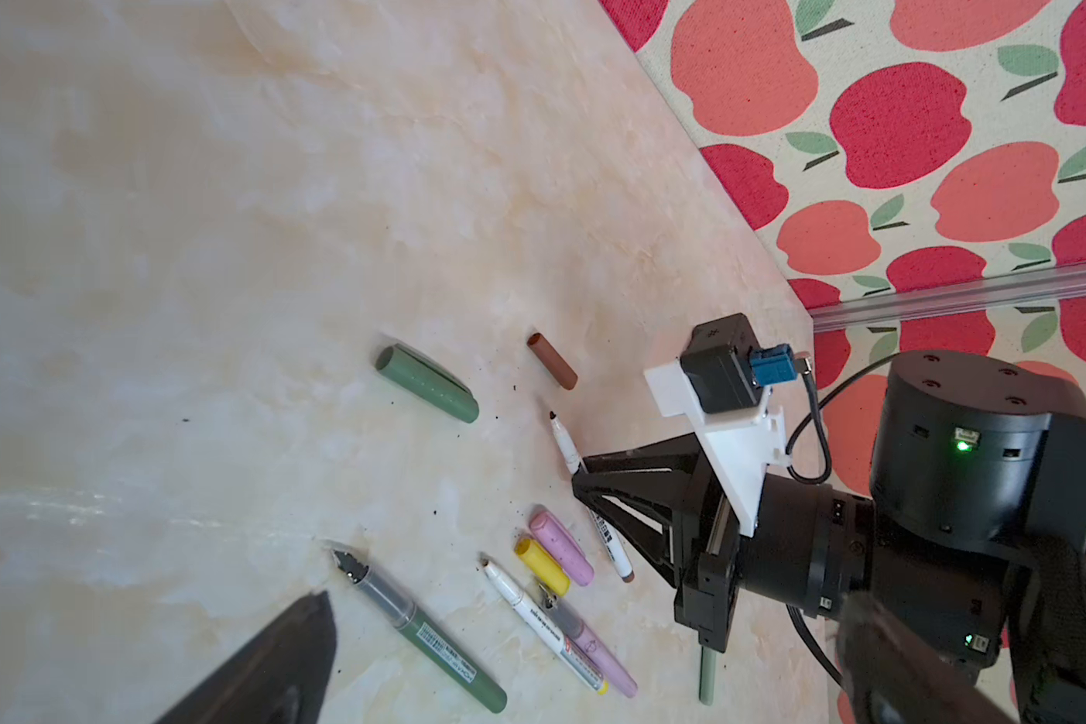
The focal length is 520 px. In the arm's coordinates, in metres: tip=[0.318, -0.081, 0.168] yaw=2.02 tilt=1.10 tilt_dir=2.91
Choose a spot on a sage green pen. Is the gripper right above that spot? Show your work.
Sage green pen: pixel (412, 623)
Going straight down, the gripper lands at: (235, 558)
Offset right in the picture ≈ 0.071 m
Offset up in the picture ≈ -0.030 m
Picture right, in the arm's axes = (cos(yaw), sin(yaw)) = (cos(2.02), sin(2.02)) = (-0.434, 0.901)
Picture up, in the arm's axes = (-sin(yaw), cos(yaw)) = (-0.901, -0.434)
Move = offset right × picture right + offset up × picture up = 0.071 × (-0.434, 0.901) + (-0.030) × (-0.901, -0.434) = (-0.004, 0.077) m
Goal = tip + move = (0.318, -0.081) + (-0.004, 0.077) = (0.314, -0.004) m
Distance to move = √((-0.004)² + 0.077²) = 0.077 m
Lined up (within 0.02 m)? 0.077 ≥ 0.02, so no
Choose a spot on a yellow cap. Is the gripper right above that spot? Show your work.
Yellow cap: pixel (530, 552)
Going straight down, the gripper lands at: (235, 558)
Offset right in the picture ≈ 0.145 m
Offset up in the picture ≈ -0.009 m
Picture right, in the arm's axes = (cos(yaw), sin(yaw)) = (cos(2.02), sin(2.02)) = (-0.434, 0.901)
Picture up, in the arm's axes = (-sin(yaw), cos(yaw)) = (-0.901, -0.434)
Move = offset right × picture right + offset up × picture up = 0.145 × (-0.434, 0.901) + (-0.009) × (-0.901, -0.434) = (-0.055, 0.135) m
Goal = tip + move = (0.318, -0.081) + (-0.055, 0.135) = (0.263, 0.054) m
Distance to move = √((-0.055)² + 0.135²) = 0.146 m
Lined up (within 0.02 m)? 0.146 ≥ 0.02, so no
